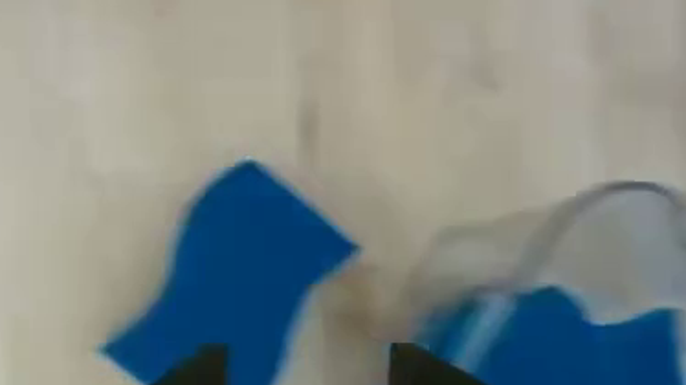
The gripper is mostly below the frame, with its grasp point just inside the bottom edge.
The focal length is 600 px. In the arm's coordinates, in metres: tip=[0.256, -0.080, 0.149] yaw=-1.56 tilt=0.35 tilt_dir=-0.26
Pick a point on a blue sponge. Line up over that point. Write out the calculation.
Blue sponge: pixel (259, 250)
Where the gripper would land: (249, 308)
Error right in the picture: about 0.004 m
Error up in the picture: about 0.026 m
Picture right, in the arm's axes = (cos(yaw), sin(yaw)) = (cos(-1.56), sin(-1.56)) = (0.011, -1.000)
Picture up, in the arm's axes = (-sin(yaw), cos(yaw)) = (1.000, 0.011)
Move = error right * picture right + error up * picture up = 0.004 * (0.011, -1.000) + 0.026 * (1.000, 0.011) = (0.026, -0.004) m
Goal = tip + move = (0.256, -0.080) + (0.026, -0.004) = (0.282, -0.084) m
Length of the move = sqrt(0.026^2 + (-0.004)^2) = 0.026 m
Already lined up (within 0.02 m)? 0.026 >= 0.02, so no
